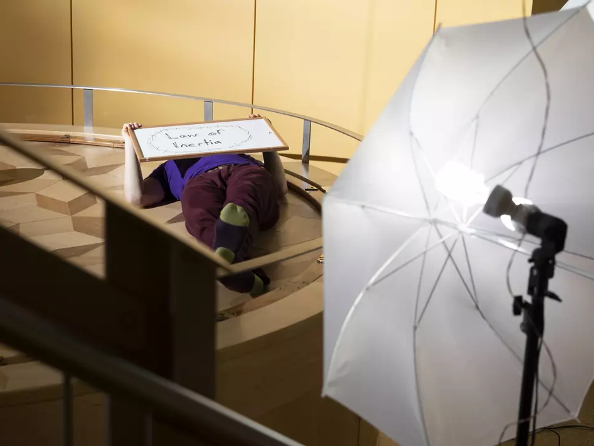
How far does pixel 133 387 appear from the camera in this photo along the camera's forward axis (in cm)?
92

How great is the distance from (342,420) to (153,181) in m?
1.82

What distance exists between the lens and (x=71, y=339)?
0.88 meters

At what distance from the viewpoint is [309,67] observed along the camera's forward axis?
19.6ft

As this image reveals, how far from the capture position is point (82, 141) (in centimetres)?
508

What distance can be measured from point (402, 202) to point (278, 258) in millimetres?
743

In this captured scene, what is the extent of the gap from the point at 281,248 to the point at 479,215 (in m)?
2.10

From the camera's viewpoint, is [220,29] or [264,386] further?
[220,29]

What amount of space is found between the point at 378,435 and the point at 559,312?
2.16 m

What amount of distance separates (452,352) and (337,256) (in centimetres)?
28

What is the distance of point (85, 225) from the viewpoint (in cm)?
353

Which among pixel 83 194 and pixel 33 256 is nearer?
pixel 33 256

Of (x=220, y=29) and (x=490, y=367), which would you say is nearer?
(x=490, y=367)

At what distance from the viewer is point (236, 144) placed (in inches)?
139

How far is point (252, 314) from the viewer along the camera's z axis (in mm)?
2395

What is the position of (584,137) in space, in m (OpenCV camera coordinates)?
(0.48, -0.14, 1.20)

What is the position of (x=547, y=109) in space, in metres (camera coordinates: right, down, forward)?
(0.41, -0.19, 1.19)

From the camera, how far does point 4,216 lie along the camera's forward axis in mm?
3566

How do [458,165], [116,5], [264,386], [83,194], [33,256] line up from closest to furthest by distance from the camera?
[33,256] < [458,165] < [264,386] < [83,194] < [116,5]

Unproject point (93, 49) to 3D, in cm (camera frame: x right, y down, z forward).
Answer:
(-172, -147, 608)

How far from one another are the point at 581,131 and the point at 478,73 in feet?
0.65

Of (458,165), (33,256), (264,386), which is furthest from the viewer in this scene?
(264,386)

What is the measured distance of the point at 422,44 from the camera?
5.77 meters
